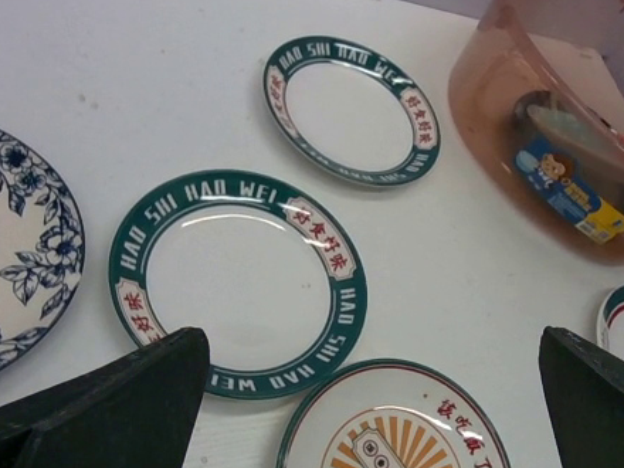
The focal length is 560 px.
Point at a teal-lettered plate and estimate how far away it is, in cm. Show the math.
Position in the image: (297, 57)
Edge pixels: (270, 56), (433, 165)
Span in pixels = sqrt((433 - 270)**2 + (165 - 56)**2) = 196 px
Actual span ~ 19.8 cm
Depth = focal length * actual span / span in pixels = 560 * 19.8 / 196 = 56.6 cm
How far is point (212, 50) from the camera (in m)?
0.548
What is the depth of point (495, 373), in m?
0.520
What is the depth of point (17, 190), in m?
0.390
